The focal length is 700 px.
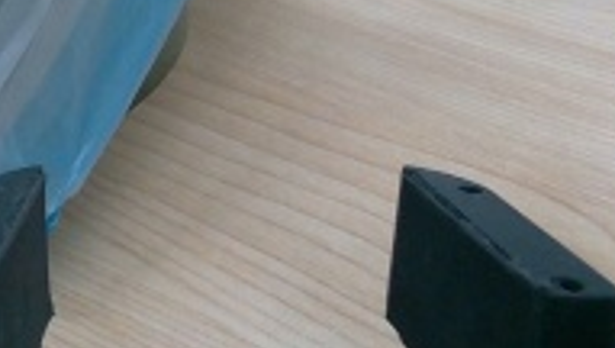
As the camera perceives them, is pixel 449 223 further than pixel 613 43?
No

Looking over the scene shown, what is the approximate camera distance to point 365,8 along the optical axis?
0.926 ft

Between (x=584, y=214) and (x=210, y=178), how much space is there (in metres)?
0.103

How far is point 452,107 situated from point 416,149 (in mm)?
24

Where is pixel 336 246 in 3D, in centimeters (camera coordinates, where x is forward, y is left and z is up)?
(19.6, -0.7, -2.0)

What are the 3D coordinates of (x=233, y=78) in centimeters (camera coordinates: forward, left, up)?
(25.0, 2.7, 3.4)

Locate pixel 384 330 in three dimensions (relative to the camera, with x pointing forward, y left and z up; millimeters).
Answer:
(177, -18, -38)

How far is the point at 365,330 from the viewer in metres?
0.177

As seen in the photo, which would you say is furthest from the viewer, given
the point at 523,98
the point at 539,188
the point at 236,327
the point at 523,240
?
the point at 523,98

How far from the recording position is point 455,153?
22.3cm

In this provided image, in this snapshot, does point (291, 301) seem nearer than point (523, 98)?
Yes

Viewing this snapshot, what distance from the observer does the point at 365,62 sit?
0.256 meters

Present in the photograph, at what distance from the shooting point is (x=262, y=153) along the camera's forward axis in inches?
8.75

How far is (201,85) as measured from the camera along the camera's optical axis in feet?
0.813

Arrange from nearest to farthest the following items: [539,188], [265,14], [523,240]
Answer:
[523,240] < [539,188] < [265,14]

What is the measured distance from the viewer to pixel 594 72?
0.250 metres

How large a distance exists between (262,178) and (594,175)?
92mm

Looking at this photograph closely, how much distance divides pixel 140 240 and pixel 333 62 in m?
0.101

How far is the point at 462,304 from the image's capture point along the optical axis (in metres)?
0.090

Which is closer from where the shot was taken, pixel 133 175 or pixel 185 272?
pixel 185 272

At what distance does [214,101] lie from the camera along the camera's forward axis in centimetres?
24.1

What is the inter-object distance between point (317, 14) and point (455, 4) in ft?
0.168

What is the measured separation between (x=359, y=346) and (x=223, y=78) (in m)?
0.115
